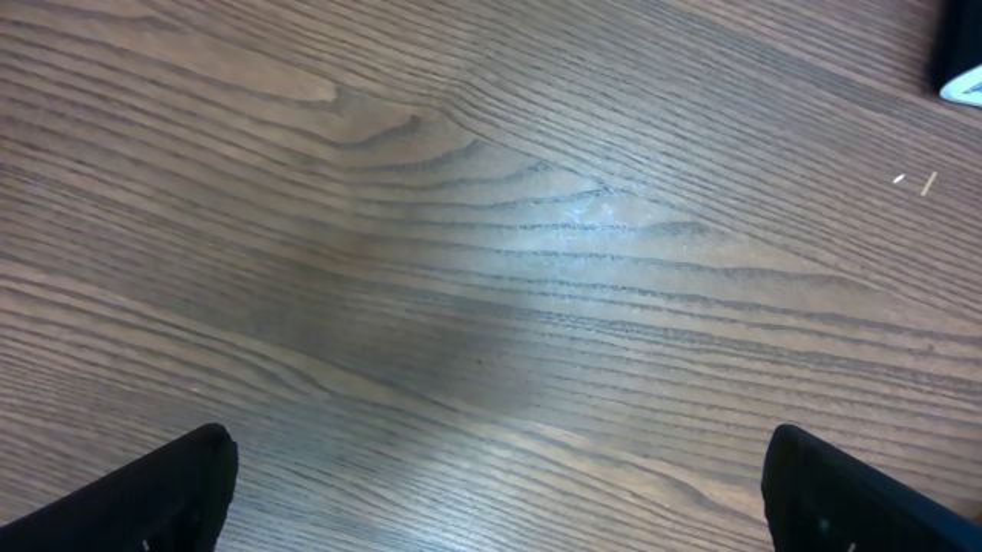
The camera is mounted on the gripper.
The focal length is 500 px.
The camera depth at the white barcode scanner is 23 centimetres.
Compared with the fingertips, the white barcode scanner sits off to the side by 22 centimetres to the right.
The gripper's vertical error to the white barcode scanner, expressed in its own frame, is 6 centimetres up.
